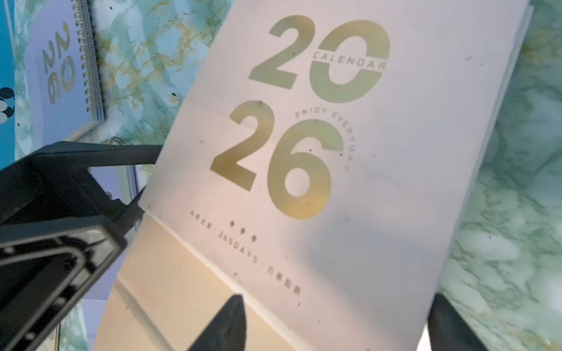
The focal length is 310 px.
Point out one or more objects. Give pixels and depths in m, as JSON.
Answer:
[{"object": "peach-pink calendar", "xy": [346, 151], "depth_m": 0.112}]

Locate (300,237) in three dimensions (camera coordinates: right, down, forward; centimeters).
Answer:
(0.8, 2.1, 11.7)

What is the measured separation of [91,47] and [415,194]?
0.355 metres

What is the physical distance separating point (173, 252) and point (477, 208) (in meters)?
0.140

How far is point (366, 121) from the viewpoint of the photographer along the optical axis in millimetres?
110

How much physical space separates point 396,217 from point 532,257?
6.5 centimetres

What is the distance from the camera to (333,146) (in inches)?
4.56

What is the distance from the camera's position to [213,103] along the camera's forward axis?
0.163 meters

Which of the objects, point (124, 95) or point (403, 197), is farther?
point (124, 95)

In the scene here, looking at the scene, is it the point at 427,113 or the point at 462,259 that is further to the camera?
the point at 462,259

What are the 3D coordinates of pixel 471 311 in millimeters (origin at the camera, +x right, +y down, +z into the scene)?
(83, 55, 131)

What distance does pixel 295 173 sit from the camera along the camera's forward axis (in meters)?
0.124

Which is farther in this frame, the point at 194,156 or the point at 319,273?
the point at 194,156

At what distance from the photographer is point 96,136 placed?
1.142 feet

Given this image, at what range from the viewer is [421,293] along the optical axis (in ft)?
0.292

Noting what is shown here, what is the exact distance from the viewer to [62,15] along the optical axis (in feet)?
1.143

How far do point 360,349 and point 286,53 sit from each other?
113 mm

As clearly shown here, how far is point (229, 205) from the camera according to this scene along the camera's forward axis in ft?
0.465
